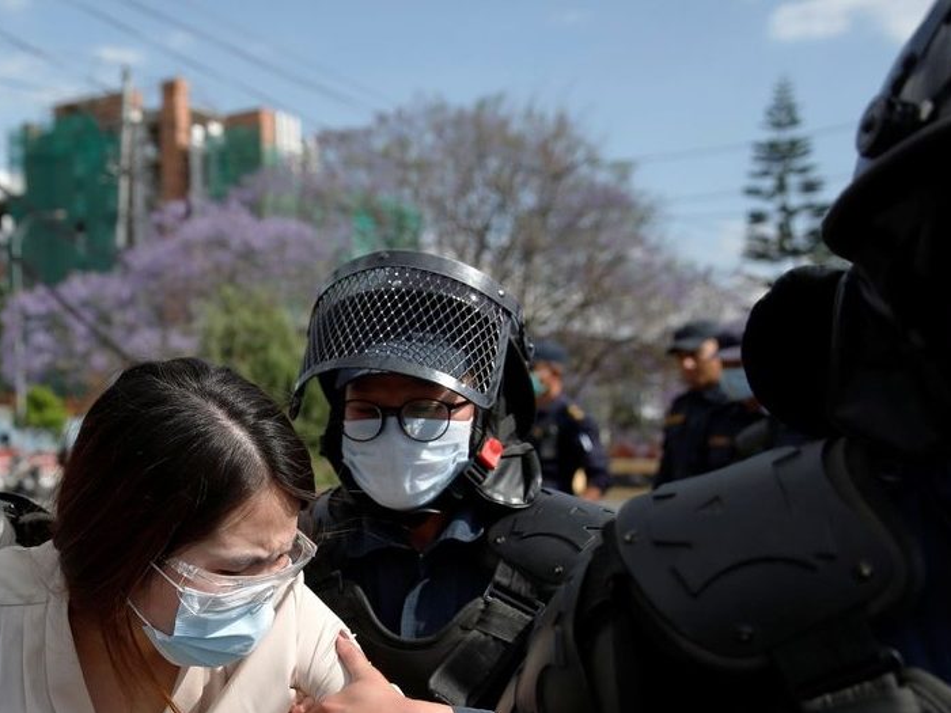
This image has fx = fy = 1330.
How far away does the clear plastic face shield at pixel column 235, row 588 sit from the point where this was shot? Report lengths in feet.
Its depth is about 4.0 feet.
